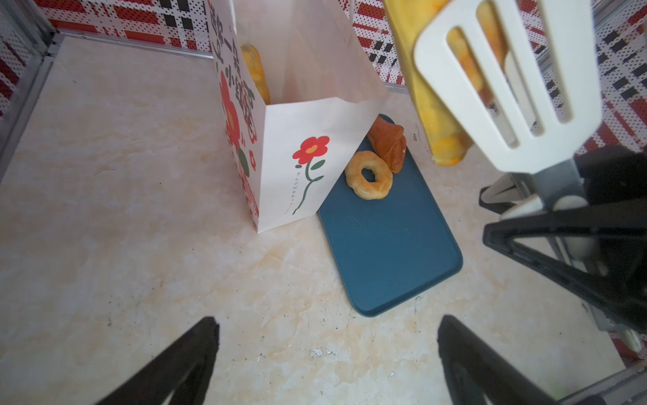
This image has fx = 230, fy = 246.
pre-approach fingertip alignment for the white paper bag at (295,139) = left 26 millimetres; up 42 millimetres
L/R of the blue tray at (396,252) w.r.t. gripper = right
fingers to the white paper bag at (295,139) forward along the gripper's axis = 138 millimetres
camera depth of the blue tray at (396,252) = 439 millimetres
